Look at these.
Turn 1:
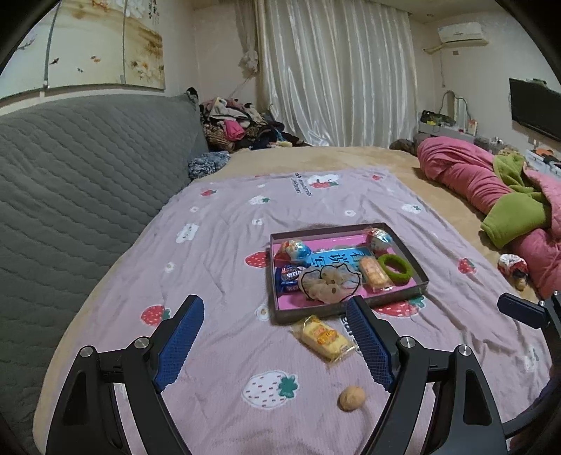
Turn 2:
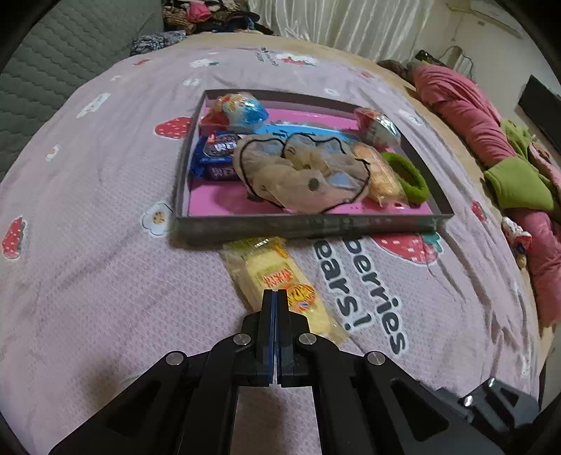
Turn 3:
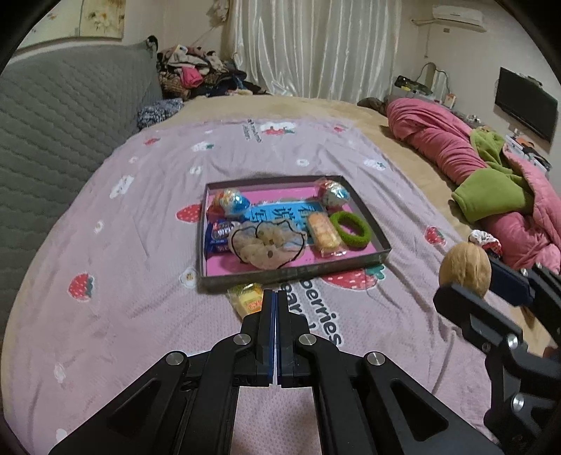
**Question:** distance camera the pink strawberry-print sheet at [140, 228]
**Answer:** 35.5cm

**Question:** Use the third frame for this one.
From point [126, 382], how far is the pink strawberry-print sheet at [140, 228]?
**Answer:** 27.9cm

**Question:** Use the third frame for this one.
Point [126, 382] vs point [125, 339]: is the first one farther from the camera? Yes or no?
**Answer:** No

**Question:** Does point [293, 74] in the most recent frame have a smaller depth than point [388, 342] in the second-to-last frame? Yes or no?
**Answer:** No

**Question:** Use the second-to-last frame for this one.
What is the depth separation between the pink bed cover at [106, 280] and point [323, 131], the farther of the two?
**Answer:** 15.0cm

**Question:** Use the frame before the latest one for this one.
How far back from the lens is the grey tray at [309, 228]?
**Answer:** 17.2cm

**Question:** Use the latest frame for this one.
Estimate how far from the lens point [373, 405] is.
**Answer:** 4.8cm

